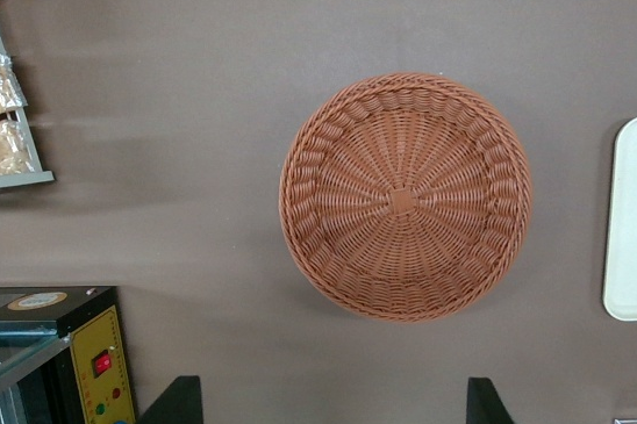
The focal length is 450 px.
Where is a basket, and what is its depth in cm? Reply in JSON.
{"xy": [406, 201], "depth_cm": 56.8}
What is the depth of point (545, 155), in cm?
56.0
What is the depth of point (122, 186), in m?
0.59
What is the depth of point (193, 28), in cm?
53.8
